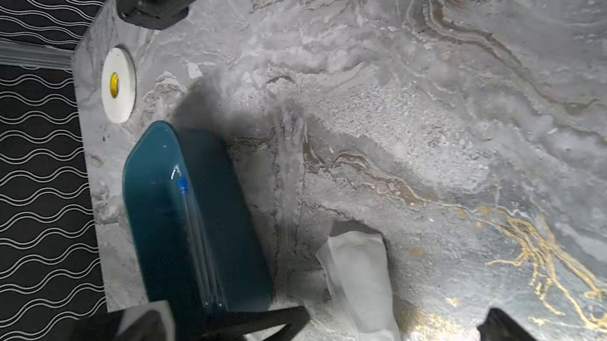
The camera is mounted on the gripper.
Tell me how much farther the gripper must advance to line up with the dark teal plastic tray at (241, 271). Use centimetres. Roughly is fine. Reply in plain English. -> The approach-axis offset between the TCP and the dark teal plastic tray at (241, 271) is 17 centimetres.
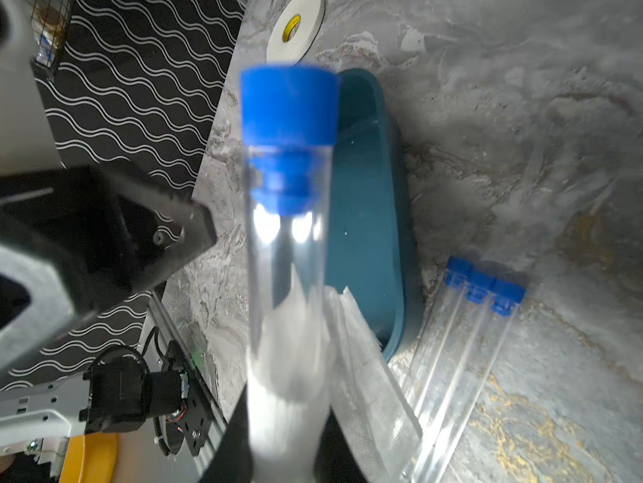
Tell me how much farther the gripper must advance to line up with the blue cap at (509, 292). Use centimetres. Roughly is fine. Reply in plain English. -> The approach-axis offset between the TCP and the blue cap at (509, 292) is 8 centimetres.
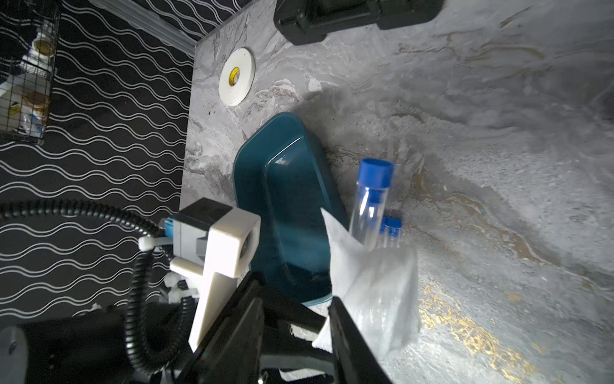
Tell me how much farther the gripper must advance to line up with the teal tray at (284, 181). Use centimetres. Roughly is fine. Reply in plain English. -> The approach-axis offset between the TCP and the teal tray at (284, 181) is 28 centimetres.
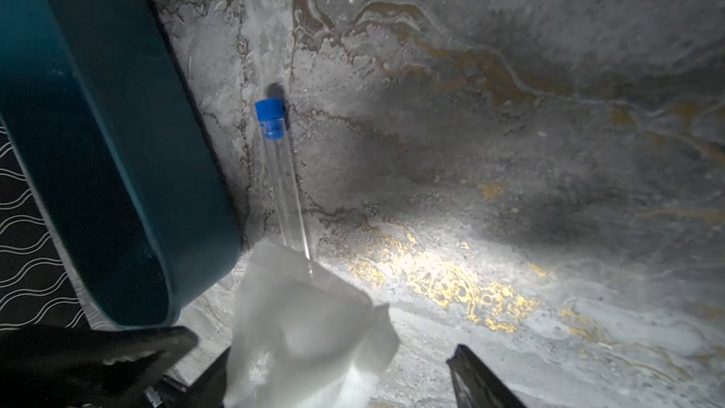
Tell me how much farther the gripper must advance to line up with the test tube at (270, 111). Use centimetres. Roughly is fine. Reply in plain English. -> The approach-axis offset between the TCP and the test tube at (270, 111) is 10 centimetres.
